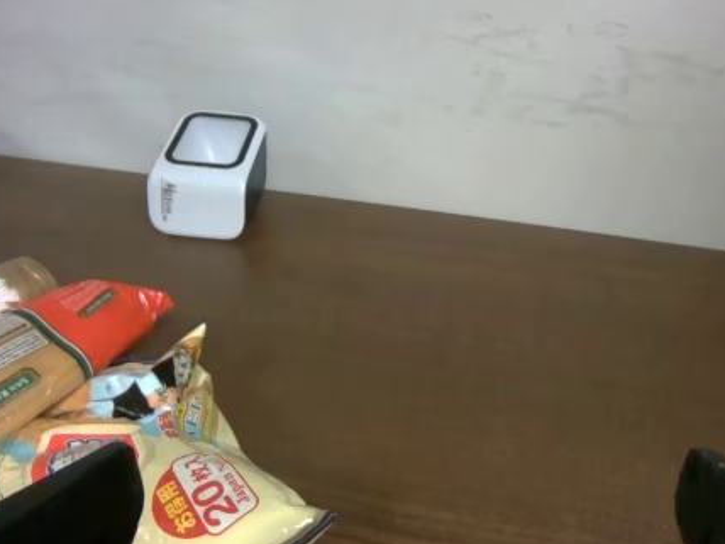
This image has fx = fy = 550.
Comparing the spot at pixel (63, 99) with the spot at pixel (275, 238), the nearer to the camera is the spot at pixel (275, 238).
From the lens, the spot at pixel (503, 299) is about 473 millimeters away.
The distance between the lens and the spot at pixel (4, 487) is 247 millimeters.
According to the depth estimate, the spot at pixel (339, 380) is 371 millimeters from the camera.
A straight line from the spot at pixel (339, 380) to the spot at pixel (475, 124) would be 338 millimeters long.
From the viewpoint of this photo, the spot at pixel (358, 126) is 603 millimeters away.
